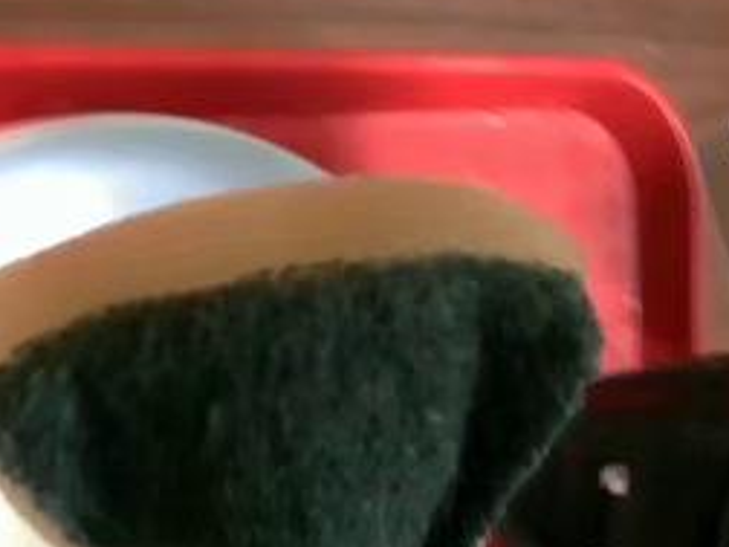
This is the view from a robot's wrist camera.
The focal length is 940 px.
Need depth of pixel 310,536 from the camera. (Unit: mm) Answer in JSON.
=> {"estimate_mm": 73}
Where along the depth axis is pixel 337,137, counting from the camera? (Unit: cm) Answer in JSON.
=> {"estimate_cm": 24.1}
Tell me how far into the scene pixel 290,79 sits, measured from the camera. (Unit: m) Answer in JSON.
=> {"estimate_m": 0.221}
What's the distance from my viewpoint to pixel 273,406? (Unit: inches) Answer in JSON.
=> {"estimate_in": 2.8}
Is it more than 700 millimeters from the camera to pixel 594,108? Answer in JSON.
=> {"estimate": false}
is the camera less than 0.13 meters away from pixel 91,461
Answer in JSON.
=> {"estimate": true}
